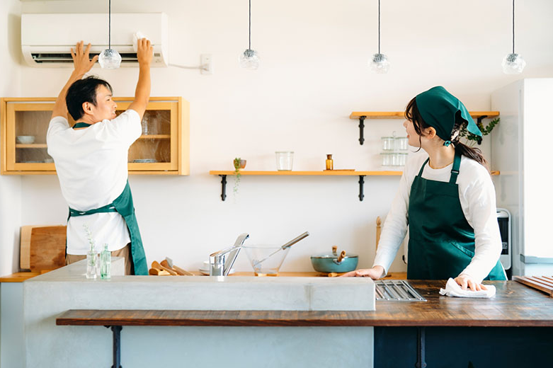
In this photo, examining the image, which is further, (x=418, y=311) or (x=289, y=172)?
(x=289, y=172)

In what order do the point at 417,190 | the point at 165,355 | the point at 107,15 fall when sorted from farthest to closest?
the point at 107,15 → the point at 417,190 → the point at 165,355

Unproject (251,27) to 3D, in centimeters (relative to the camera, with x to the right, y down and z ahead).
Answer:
(-18, -113, 362)

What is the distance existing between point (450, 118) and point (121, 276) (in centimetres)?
143

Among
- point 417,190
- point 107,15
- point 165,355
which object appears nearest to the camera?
point 165,355

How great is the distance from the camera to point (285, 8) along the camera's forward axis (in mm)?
3611

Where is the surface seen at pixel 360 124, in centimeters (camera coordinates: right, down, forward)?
(60, -42, 356)

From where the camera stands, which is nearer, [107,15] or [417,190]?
[417,190]

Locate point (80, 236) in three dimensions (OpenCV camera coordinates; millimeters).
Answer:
(-1020, 274, 2610)

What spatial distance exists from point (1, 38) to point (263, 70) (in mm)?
1790

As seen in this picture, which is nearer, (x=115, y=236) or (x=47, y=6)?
(x=115, y=236)

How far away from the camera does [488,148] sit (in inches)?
141

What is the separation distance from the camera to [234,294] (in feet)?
5.31

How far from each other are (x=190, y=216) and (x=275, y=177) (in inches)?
27.0

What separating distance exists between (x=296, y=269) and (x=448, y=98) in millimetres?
1926

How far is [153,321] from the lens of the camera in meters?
1.51

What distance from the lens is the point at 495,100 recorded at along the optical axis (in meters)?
3.50

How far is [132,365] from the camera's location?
5.34 feet

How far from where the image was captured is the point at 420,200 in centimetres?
229

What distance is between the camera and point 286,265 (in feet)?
11.9

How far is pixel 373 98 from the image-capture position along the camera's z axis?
3.59 metres

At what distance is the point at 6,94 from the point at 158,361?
2.66m

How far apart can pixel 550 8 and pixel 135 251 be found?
10.6ft
